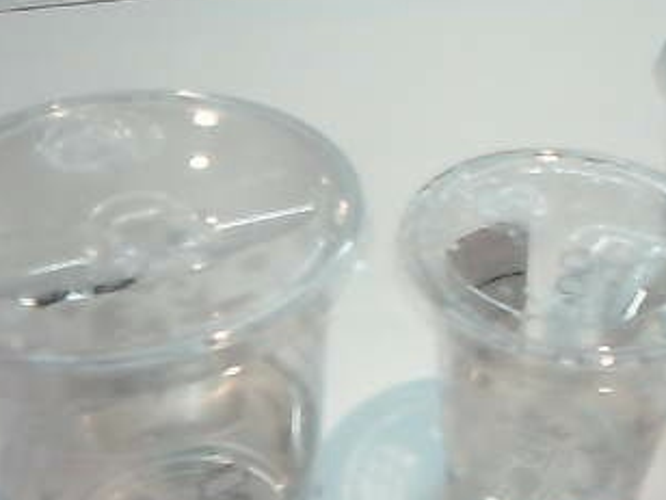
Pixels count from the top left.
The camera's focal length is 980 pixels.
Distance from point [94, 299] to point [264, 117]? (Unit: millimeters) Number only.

70

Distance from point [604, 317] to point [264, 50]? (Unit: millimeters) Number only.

385

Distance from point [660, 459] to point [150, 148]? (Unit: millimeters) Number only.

212

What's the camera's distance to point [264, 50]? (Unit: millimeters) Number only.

586

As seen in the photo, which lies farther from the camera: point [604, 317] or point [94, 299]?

point [604, 317]

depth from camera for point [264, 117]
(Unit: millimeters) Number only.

234

